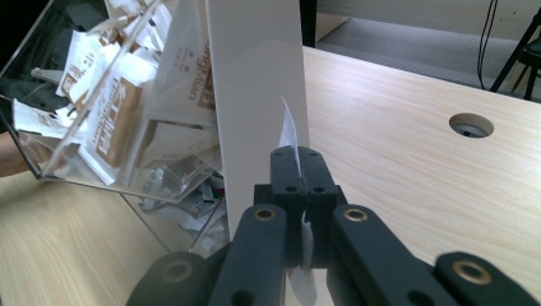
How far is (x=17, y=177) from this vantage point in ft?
1.44

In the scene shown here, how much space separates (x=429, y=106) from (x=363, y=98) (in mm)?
94

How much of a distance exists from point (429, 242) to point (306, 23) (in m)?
1.34

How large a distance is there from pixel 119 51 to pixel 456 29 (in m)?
1.68

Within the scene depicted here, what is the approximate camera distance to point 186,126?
0.16m

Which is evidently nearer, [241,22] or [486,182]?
[241,22]

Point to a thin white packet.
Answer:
(289, 137)

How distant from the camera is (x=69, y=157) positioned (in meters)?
0.13

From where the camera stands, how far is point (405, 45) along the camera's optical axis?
68.83 inches

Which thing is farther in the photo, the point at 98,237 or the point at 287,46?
the point at 98,237

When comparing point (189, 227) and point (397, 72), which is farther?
point (397, 72)

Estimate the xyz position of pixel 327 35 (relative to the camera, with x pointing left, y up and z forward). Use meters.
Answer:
(-0.427, 0.878, 2.063)

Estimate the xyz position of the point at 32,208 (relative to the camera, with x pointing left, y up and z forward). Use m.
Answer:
(0.332, -0.078, 0.384)

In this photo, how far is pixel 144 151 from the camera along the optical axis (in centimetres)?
14.8

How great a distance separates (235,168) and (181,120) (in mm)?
57

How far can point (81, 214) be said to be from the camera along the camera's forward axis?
363mm

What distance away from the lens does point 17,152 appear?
1.110ft

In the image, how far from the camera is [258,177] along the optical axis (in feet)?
0.74
